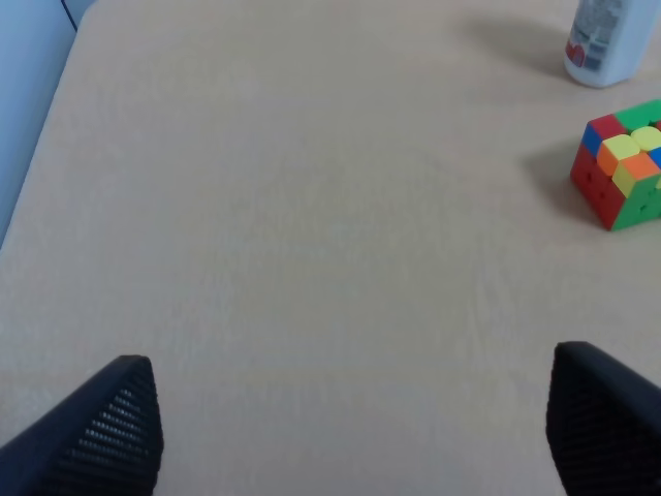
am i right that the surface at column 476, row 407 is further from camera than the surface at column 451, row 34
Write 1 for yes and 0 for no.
0
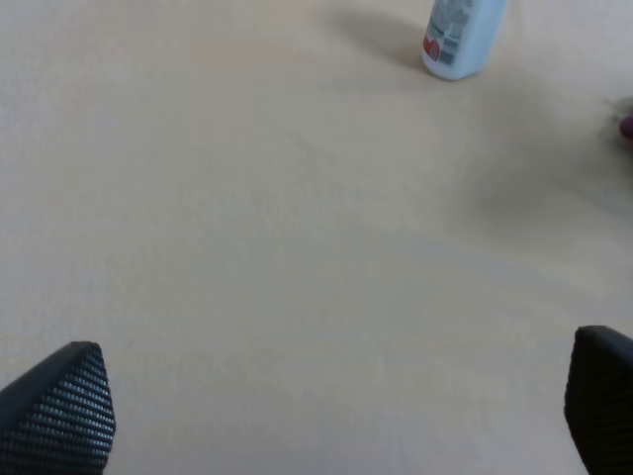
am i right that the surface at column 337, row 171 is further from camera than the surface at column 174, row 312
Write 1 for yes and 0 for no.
1
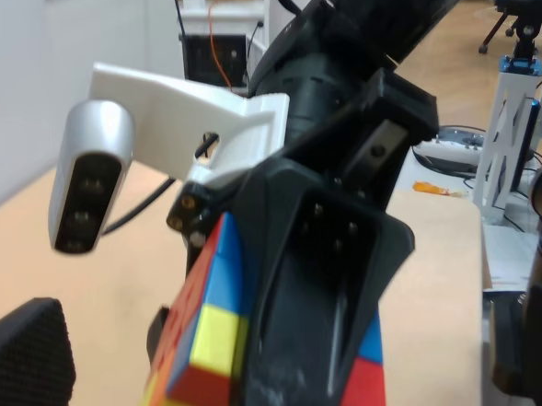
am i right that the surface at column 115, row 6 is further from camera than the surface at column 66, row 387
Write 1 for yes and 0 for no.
1
